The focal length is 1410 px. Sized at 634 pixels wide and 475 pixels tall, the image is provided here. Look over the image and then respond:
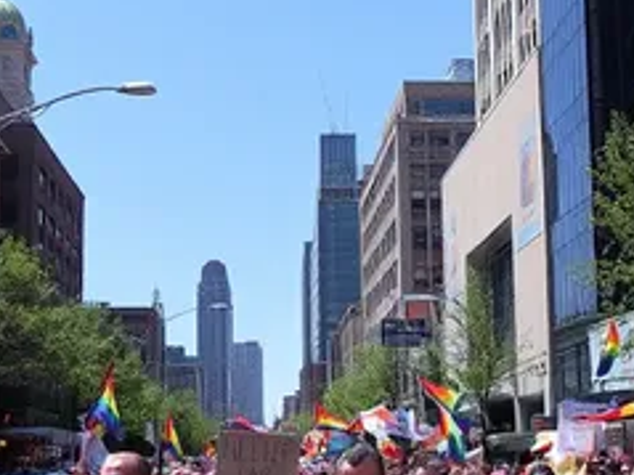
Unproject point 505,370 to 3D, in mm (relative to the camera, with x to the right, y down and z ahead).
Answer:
(8559, 6026, 63860)

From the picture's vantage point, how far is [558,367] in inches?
2315

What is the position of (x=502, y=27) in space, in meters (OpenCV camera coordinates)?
(9.91, -11.18, 74.90)

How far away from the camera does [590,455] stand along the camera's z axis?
60.8ft

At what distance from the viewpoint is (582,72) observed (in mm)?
54398

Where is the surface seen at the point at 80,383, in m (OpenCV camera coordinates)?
(-9.77, 6.04, 58.23)

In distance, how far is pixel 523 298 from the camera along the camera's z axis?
6424 centimetres

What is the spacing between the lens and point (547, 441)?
21120 mm

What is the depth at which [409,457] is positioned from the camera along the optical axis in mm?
27727

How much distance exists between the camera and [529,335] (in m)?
63.0

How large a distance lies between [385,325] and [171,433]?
43.6 meters

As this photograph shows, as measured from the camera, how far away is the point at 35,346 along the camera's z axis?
46114 mm

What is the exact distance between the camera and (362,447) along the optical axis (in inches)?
246
